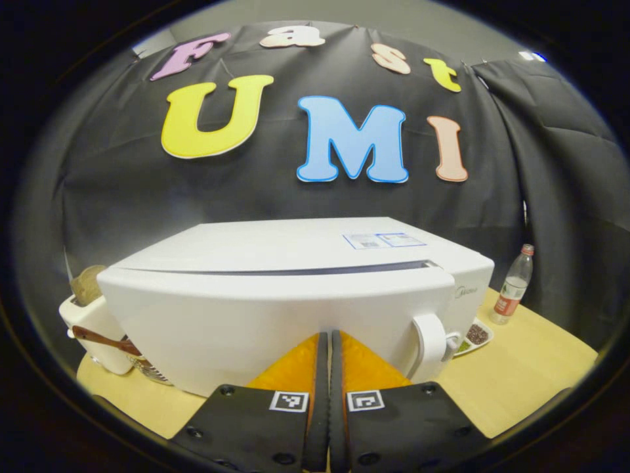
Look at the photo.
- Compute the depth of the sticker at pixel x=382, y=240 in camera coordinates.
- About 25.1 cm
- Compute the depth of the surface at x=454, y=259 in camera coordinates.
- About 17.7 cm
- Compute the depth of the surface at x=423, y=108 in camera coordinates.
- About 59.0 cm
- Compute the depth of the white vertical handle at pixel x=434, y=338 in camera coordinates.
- About 11.8 cm
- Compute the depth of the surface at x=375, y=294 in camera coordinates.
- About 13.3 cm
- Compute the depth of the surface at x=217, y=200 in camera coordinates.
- About 54.6 cm
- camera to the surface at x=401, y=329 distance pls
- About 14.2 cm
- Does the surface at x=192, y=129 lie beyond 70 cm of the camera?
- No
